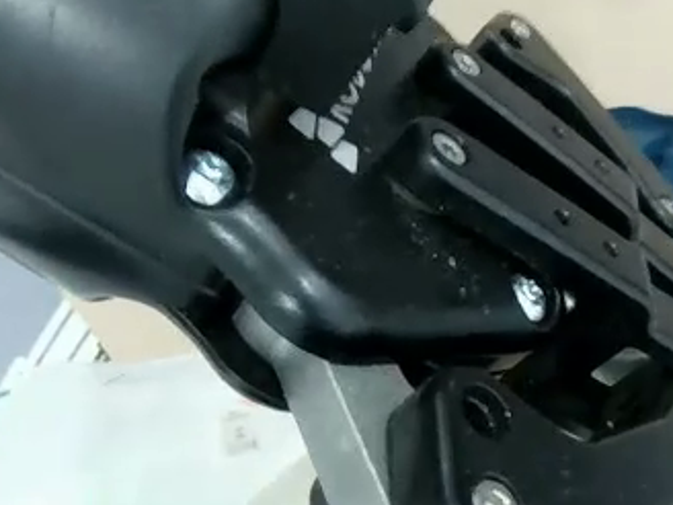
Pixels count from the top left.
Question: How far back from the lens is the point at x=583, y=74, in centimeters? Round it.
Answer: 39 centimeters

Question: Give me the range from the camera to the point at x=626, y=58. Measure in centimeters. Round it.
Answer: 38 centimeters

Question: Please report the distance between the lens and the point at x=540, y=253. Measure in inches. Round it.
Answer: 4 inches

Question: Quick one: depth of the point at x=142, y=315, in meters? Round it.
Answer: 0.49 meters

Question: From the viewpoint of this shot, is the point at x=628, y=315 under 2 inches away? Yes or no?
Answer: no

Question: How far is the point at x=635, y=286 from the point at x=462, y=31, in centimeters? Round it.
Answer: 35 centimeters

